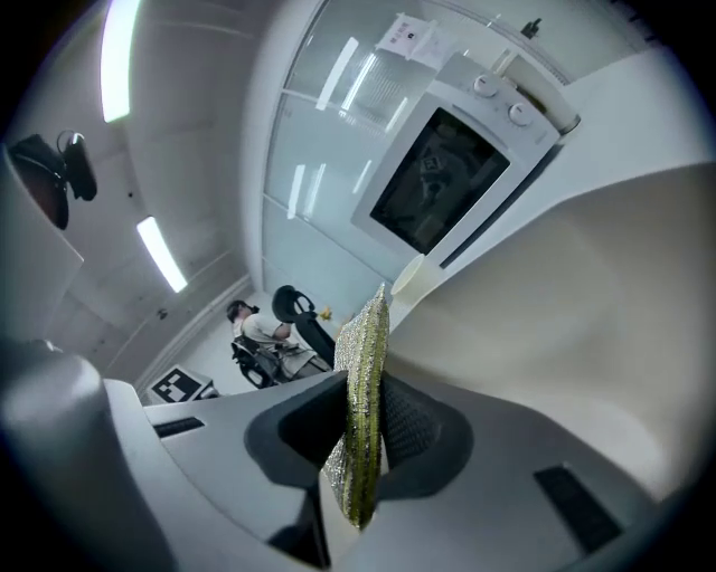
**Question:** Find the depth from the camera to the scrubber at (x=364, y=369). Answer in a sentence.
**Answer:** The photo places the scrubber at (x=364, y=369) at a depth of 9.2 centimetres.

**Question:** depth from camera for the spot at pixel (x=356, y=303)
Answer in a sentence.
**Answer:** The distance between the lens and the spot at pixel (x=356, y=303) is 214.5 centimetres.

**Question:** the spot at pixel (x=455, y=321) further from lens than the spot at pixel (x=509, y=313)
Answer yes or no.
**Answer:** yes

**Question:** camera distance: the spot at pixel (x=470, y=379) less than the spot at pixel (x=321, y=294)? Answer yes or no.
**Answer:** yes

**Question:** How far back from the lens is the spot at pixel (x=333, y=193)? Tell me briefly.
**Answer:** The spot at pixel (x=333, y=193) sits 137.4 centimetres from the camera.

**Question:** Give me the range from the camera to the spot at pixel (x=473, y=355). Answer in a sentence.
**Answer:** The distance between the lens and the spot at pixel (x=473, y=355) is 12.7 centimetres.

